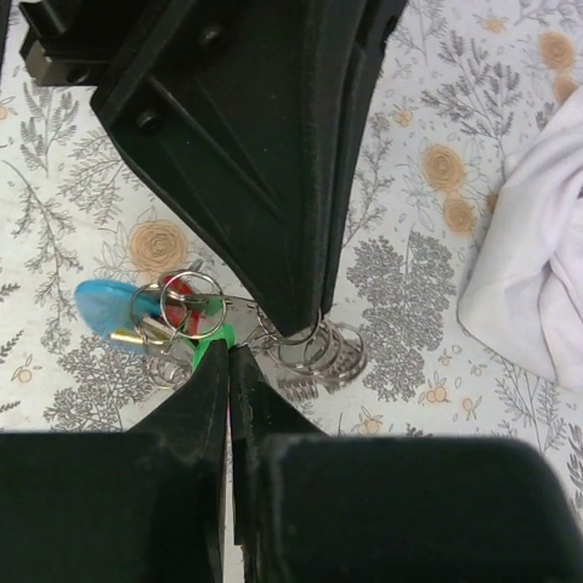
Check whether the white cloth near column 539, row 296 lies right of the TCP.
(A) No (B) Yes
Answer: (B)
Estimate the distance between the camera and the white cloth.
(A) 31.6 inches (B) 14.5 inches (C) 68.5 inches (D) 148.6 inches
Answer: (B)
